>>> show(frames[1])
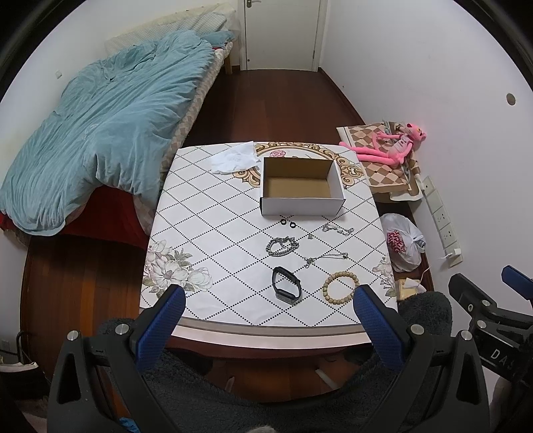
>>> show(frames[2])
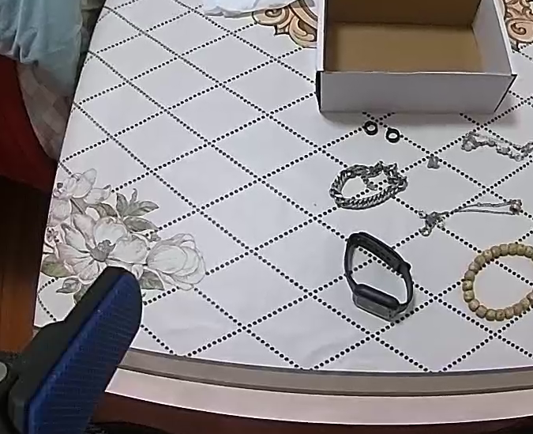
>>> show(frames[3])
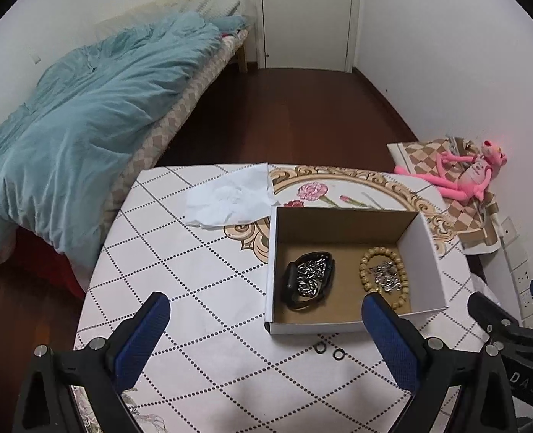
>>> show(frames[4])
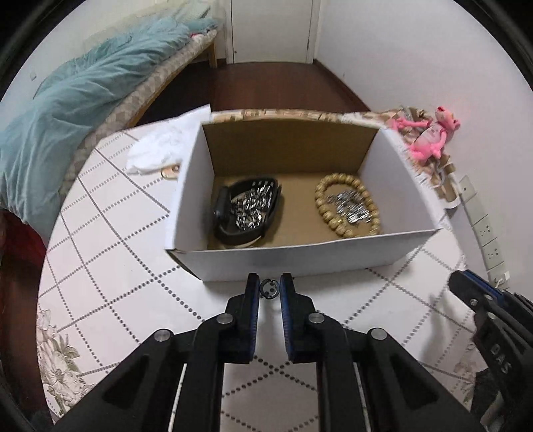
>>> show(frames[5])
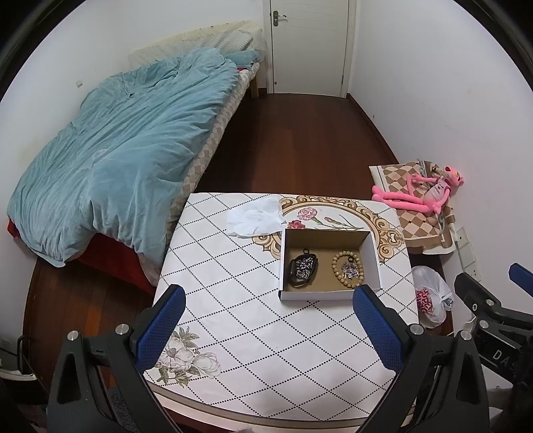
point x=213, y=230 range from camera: 46.8 centimetres
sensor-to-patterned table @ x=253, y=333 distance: 33.8 centimetres
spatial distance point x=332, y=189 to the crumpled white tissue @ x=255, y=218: 80.9 centimetres
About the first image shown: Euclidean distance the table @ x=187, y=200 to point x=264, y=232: 21.6 centimetres
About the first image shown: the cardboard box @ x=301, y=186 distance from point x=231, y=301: 32.3 centimetres
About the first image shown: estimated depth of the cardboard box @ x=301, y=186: 50.9 centimetres
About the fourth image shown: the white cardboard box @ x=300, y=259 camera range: 12.2 centimetres
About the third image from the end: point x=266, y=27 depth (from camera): 161.0 centimetres
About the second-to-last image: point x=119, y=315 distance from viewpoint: 13.8 centimetres
